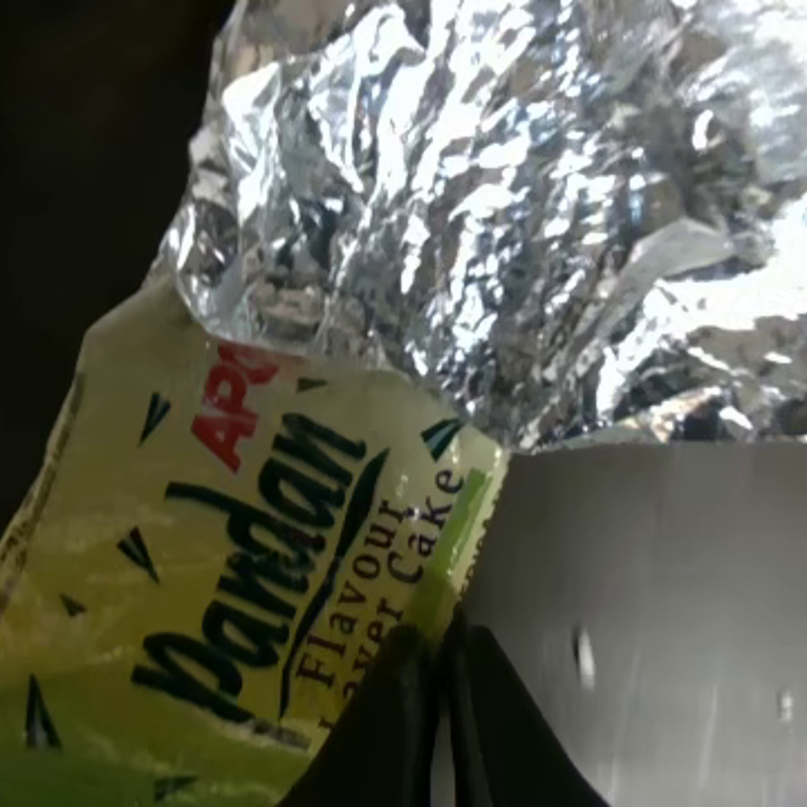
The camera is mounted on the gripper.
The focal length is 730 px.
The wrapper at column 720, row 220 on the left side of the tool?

No.

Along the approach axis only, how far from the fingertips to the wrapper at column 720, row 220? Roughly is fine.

Approximately 1 inch.

